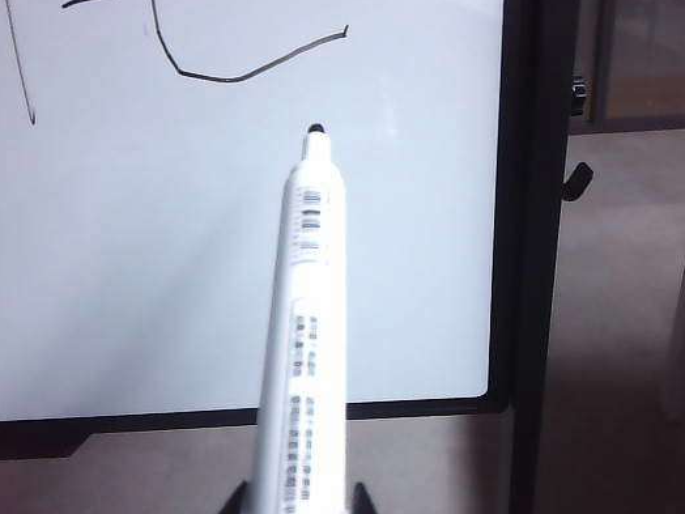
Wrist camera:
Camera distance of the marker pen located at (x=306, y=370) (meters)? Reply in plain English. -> Roughly 0.100 m.
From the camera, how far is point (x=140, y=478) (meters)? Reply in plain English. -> It's roughly 1.353 m from the lens.
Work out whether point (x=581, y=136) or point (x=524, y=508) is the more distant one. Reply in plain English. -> Point (x=581, y=136) is more distant.
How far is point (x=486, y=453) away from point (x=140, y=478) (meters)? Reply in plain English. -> Estimated: 0.780 m.
